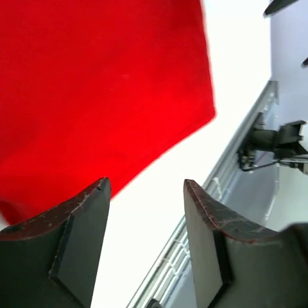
The trousers located at (83, 84) lies ahead of the gripper tips, along the gripper axis, by 11 cm.
Seen from the wrist camera, the trousers located at (83, 84) is offset from the fingertips by 6 cm left.
